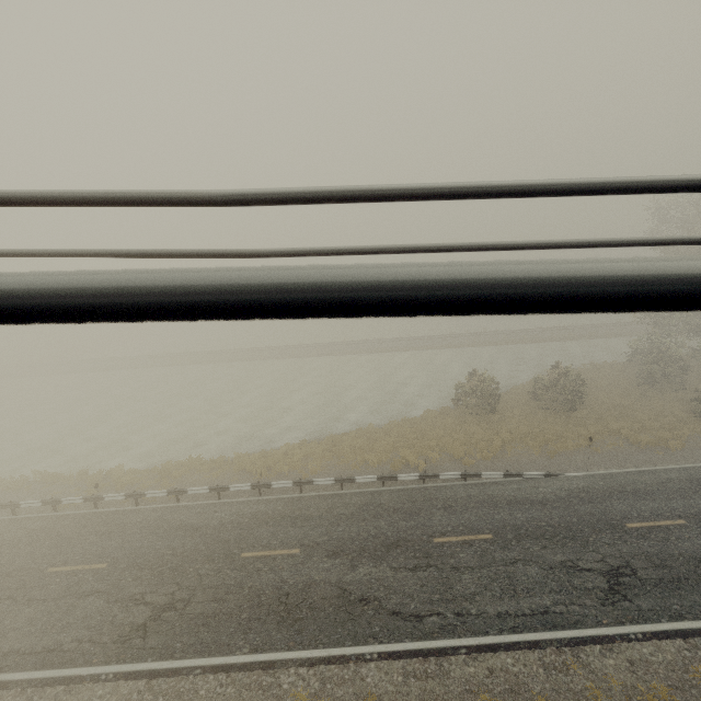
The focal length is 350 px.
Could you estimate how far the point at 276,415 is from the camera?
28.4 metres

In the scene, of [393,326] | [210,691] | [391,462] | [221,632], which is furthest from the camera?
[393,326]

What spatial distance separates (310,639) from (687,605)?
1123cm

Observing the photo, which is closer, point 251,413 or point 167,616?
point 167,616

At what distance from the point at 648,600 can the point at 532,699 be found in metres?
5.06

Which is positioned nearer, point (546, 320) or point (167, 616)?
point (167, 616)

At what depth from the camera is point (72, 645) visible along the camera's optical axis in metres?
10.6

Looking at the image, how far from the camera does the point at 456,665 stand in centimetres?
948

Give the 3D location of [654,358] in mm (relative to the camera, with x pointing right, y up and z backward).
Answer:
(22344, -604, -25766)

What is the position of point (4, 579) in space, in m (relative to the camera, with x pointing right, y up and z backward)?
(-12.92, -8.58, -13.10)

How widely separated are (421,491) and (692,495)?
11.3 metres

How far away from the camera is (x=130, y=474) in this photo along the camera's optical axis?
778 inches

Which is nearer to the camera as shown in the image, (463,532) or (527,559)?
(527,559)

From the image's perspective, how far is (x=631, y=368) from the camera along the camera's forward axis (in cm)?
3134

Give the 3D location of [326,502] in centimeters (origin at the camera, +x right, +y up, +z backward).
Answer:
(-109, -702, -1622)

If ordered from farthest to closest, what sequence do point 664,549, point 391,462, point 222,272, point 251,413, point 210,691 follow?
point 251,413, point 391,462, point 664,549, point 210,691, point 222,272

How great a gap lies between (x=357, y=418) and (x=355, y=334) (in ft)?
113

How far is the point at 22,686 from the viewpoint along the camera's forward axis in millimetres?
9727

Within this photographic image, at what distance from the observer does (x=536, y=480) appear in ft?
54.8

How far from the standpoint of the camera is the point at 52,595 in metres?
12.3

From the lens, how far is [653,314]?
88.8 feet

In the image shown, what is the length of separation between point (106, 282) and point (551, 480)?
65.3ft
